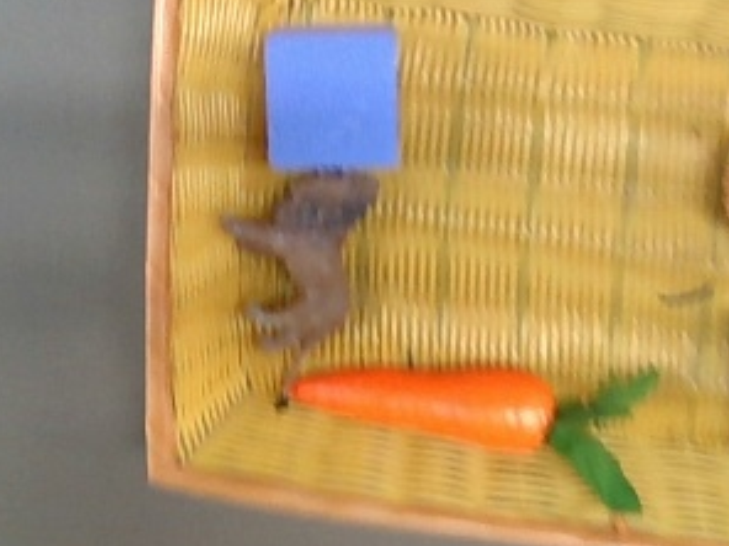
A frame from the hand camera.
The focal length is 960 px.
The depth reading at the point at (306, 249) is forty-eight centimetres.
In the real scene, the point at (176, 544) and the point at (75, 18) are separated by thirty centimetres, point to point.
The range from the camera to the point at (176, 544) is fifty-five centimetres.
